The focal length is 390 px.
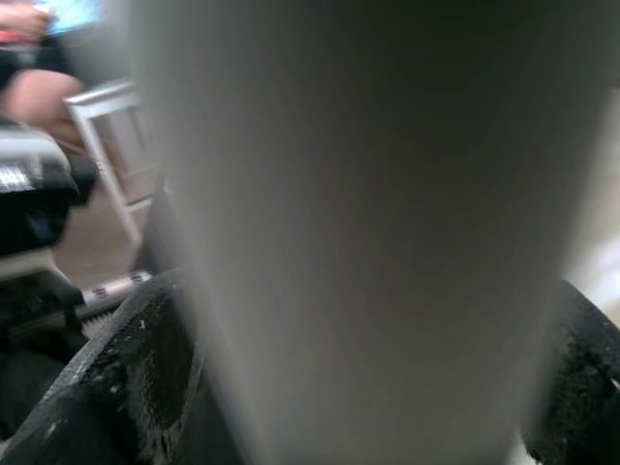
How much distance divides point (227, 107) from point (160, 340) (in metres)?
0.05

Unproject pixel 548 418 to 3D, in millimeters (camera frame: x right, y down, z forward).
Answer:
(43, 34, 69)

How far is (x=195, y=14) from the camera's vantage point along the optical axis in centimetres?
3.6

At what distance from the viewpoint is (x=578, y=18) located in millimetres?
34

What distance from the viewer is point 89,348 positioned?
6.2 cm

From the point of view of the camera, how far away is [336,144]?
0.132ft

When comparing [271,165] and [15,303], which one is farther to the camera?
[15,303]

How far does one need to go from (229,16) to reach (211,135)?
1.2cm

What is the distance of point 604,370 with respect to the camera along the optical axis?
60 mm

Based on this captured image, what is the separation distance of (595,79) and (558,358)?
1.86 inches

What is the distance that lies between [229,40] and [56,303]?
0.16 m

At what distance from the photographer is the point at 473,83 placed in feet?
0.12

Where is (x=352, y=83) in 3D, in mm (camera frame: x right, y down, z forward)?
(4, -14, 37)

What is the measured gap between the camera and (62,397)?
0.06 m

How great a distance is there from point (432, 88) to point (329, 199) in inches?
0.59

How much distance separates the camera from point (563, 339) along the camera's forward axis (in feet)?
0.21

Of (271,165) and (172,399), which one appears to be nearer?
(271,165)

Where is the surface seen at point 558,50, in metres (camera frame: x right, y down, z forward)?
(0.023, -0.016, 0.036)

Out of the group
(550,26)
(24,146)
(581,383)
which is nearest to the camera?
(550,26)

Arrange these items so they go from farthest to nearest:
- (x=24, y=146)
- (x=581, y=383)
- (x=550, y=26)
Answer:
1. (x=24, y=146)
2. (x=581, y=383)
3. (x=550, y=26)

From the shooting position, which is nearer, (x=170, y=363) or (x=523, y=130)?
(x=523, y=130)

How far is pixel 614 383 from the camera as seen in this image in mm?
61

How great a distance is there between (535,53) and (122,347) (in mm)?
67
